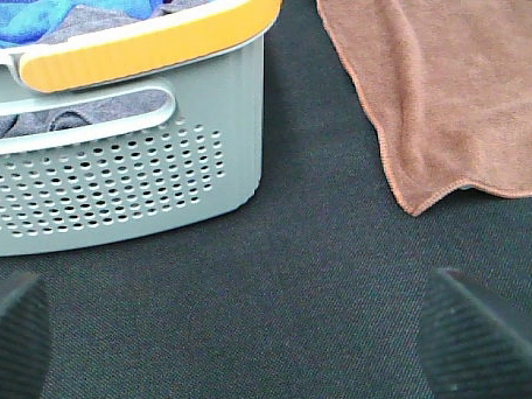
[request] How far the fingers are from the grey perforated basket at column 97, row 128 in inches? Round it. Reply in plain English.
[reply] 9 inches, roughly.
